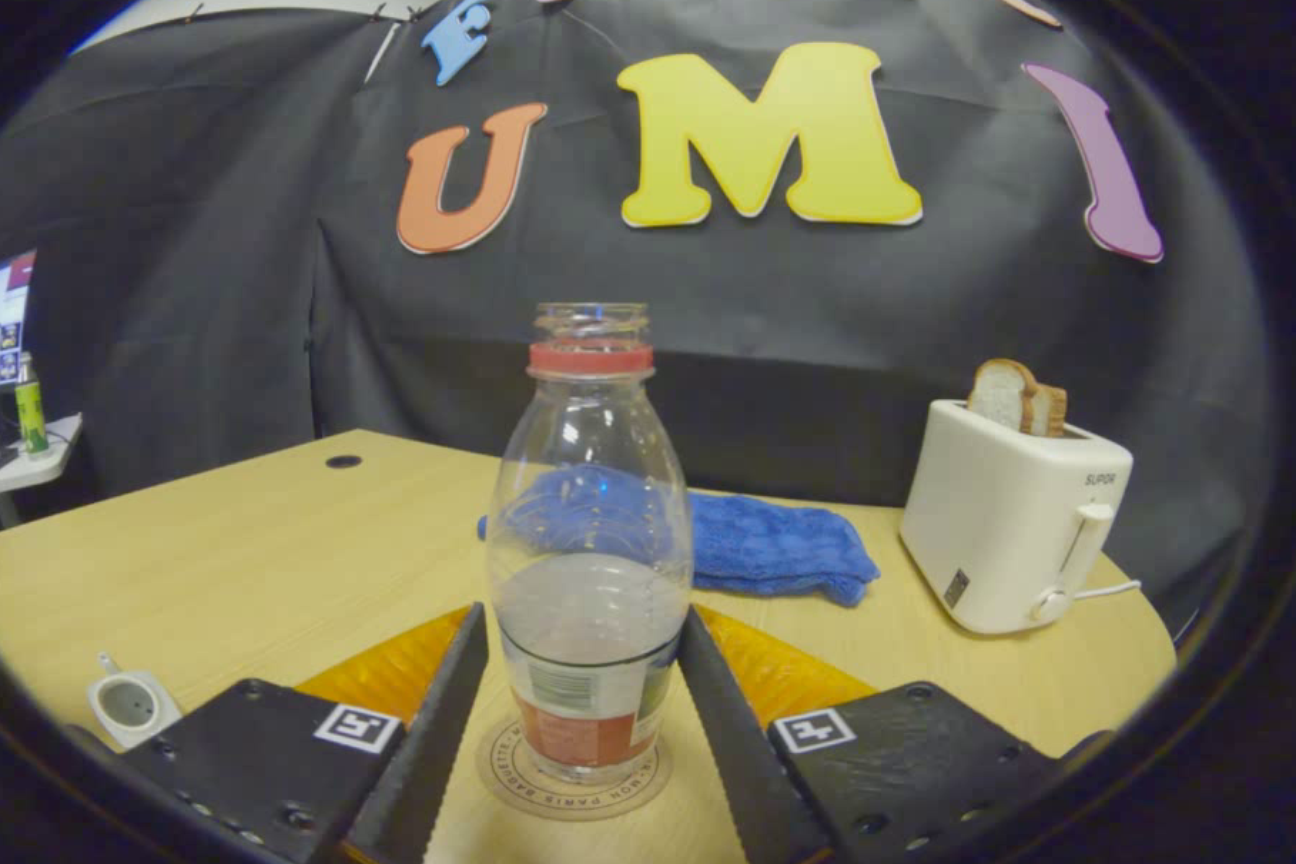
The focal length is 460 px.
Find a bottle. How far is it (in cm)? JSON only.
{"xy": [588, 538], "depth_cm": 10.4}
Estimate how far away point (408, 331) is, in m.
0.788
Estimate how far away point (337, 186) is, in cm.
97.7
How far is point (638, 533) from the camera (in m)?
0.107
